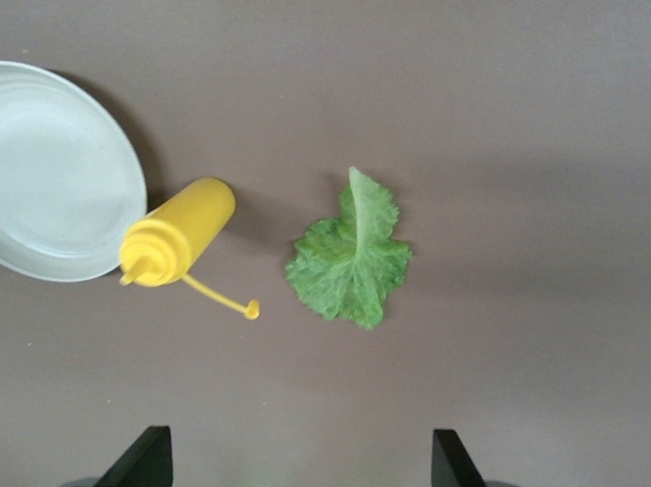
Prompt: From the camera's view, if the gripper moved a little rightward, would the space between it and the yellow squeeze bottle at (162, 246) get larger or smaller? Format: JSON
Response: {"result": "larger"}

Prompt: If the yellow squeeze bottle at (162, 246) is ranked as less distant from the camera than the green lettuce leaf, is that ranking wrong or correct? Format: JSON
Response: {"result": "correct"}

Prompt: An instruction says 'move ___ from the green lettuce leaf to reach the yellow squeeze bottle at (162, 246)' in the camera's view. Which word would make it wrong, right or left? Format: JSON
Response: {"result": "right"}

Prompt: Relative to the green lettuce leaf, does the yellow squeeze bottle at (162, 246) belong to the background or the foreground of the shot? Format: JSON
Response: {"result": "the foreground"}

